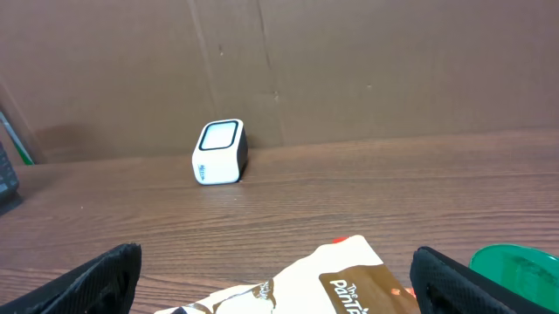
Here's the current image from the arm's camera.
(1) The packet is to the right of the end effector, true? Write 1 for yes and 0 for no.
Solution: 1
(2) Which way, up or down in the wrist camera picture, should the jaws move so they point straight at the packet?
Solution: down
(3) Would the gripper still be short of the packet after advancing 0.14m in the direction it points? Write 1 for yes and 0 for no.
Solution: 0
